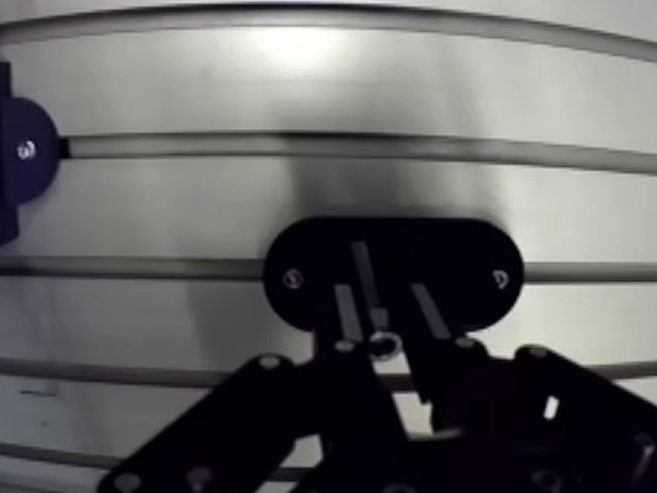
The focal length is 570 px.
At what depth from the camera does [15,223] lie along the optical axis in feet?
0.677

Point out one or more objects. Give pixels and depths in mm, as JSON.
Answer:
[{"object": "black oval holder", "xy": [471, 272], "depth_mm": 211}]

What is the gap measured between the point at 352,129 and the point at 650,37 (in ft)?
0.464

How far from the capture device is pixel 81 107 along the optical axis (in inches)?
7.92

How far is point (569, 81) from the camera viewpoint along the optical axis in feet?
0.687

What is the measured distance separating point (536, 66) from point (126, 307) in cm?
19.4

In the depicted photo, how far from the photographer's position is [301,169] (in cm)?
21.3

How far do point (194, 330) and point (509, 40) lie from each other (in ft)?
0.573

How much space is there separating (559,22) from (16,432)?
31.0 cm

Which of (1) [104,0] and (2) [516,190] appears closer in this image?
(1) [104,0]

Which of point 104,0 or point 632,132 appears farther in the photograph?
point 632,132

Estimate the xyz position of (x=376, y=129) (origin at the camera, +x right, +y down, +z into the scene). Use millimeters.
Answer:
(18, -44, 210)

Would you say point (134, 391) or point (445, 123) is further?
point (134, 391)

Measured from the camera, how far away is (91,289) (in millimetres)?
220

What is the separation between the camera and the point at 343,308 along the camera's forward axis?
162 mm

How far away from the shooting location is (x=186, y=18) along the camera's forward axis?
7.97 inches

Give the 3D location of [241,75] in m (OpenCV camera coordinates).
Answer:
(-0.032, -0.064, 0.203)

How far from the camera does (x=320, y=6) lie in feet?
0.671
